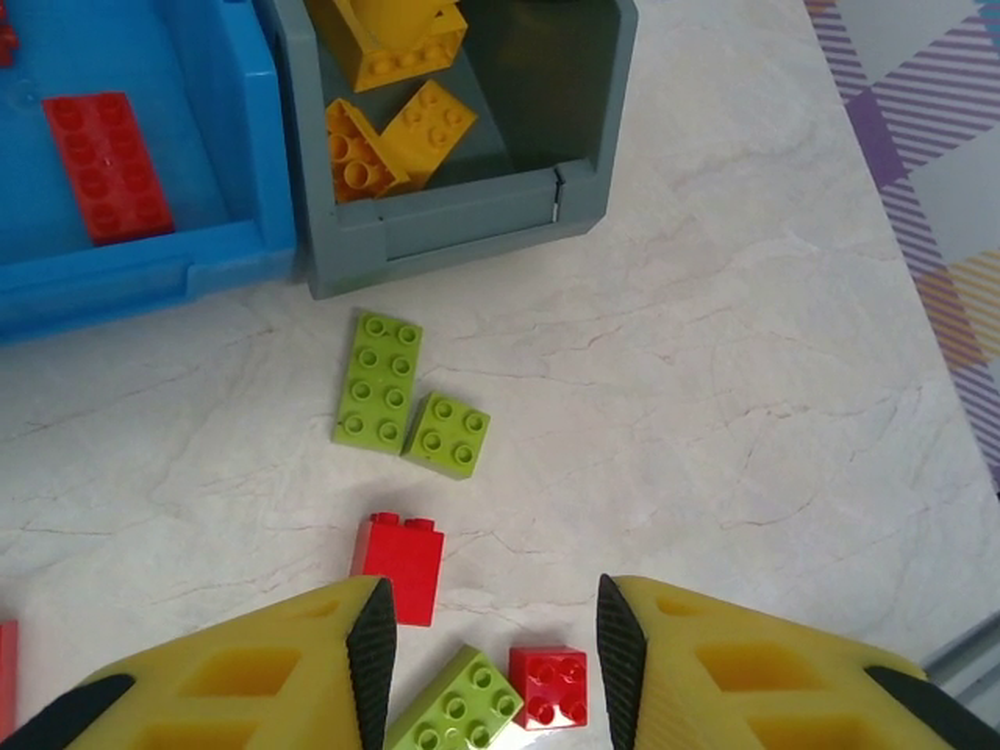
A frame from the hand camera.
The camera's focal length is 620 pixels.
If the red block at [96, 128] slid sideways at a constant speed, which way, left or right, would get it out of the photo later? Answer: right
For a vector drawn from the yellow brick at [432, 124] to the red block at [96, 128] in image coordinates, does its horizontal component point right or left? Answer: left
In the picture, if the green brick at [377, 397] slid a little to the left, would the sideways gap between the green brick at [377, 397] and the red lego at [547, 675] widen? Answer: yes
